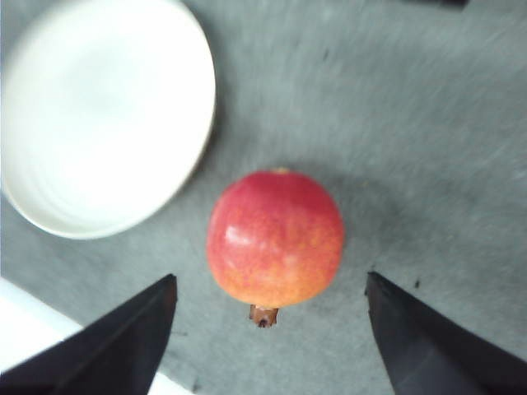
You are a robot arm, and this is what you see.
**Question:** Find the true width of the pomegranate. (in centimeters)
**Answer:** 7.5 centimeters

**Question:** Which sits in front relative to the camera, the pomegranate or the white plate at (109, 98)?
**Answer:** the pomegranate

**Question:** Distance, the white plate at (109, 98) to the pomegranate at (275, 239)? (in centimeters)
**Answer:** 21.7 centimeters

